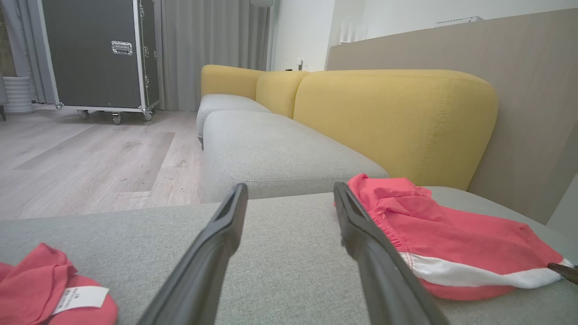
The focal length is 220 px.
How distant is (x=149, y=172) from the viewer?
123.5cm

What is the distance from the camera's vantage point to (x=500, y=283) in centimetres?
21.4

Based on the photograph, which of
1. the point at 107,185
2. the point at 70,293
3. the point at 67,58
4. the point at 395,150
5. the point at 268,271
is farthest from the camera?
the point at 67,58

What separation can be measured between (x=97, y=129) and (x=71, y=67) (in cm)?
56.3

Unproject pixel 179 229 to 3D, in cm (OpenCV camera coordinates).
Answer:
(-14.0, 7.3, 28.0)

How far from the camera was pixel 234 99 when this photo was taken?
2.137 metres

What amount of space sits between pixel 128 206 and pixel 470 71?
1487 mm

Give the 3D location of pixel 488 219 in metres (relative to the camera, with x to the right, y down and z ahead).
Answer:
(0.321, 0.076, 0.344)

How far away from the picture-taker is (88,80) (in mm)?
1848

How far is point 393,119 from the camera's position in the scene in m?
0.777

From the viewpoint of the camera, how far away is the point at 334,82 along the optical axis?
1.156m

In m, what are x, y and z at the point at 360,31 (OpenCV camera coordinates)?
(0.573, -1.131, 1.745)

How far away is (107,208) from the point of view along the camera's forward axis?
2.923 ft

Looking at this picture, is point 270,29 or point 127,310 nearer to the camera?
point 127,310

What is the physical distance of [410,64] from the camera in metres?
1.073

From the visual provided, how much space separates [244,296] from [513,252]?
1.083ft

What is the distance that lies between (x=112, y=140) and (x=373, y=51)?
1.942 meters

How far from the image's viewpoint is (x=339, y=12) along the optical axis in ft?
5.446

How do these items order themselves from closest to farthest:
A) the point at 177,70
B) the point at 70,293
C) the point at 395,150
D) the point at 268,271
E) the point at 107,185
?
the point at 70,293
the point at 268,271
the point at 395,150
the point at 107,185
the point at 177,70

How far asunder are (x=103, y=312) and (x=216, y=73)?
8.816 feet

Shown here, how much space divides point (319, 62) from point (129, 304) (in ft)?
6.632

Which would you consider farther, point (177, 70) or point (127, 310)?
point (177, 70)

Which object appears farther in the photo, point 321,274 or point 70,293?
point 321,274
